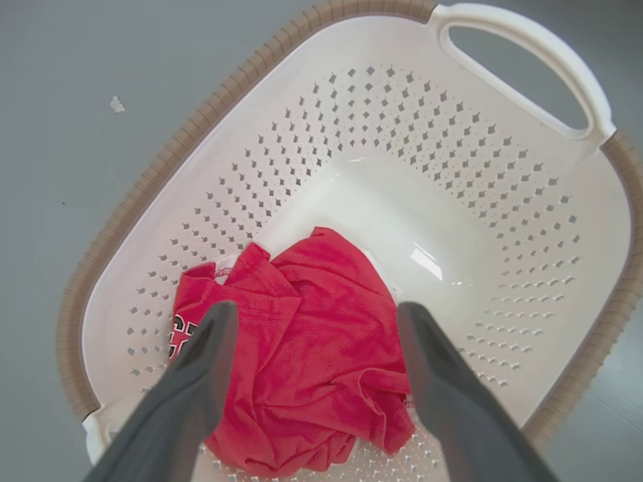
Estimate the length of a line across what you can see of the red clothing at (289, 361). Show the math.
Real span ≈ 16.8 cm
Edge pixels: (263, 248), (315, 470)
Apparent span = √((315 - 263)² + (470 - 248)²) = 228 px
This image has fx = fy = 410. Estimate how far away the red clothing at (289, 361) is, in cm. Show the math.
Depth = focal length · real span / apparent span = 410 · 16.8 / 228 = 30.2 cm
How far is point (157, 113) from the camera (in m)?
0.40
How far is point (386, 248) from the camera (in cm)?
36.6
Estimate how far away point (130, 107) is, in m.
0.40
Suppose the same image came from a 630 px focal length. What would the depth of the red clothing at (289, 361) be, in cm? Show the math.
Depth = focal length · real span / apparent span = 630 · 16.8 / 228 = 46.4 cm
